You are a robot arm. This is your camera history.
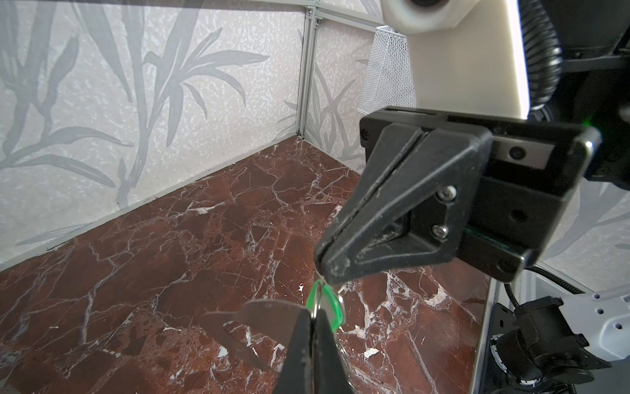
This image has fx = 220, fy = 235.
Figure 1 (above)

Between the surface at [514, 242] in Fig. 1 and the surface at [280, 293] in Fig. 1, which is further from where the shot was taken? The surface at [280, 293] in Fig. 1
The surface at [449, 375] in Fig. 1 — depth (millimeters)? About 372 mm
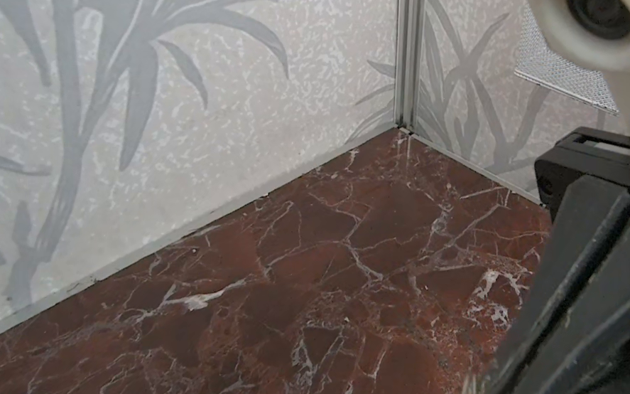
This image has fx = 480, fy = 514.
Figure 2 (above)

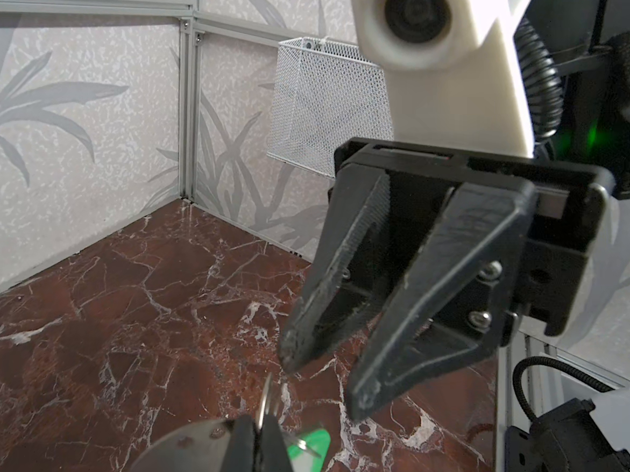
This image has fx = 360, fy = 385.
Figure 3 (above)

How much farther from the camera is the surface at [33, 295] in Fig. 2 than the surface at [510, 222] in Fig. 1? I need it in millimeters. 540 mm
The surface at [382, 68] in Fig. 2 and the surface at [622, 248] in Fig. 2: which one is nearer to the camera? The surface at [622, 248] in Fig. 2
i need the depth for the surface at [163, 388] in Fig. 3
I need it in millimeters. About 455 mm
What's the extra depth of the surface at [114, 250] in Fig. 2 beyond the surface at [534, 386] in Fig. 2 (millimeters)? About 575 mm
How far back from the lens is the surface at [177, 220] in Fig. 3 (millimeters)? About 761 mm
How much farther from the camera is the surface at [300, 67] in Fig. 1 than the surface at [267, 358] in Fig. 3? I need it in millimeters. 220 mm
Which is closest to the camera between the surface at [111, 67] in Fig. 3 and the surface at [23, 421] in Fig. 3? The surface at [23, 421] in Fig. 3
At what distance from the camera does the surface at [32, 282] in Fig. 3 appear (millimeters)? About 529 mm
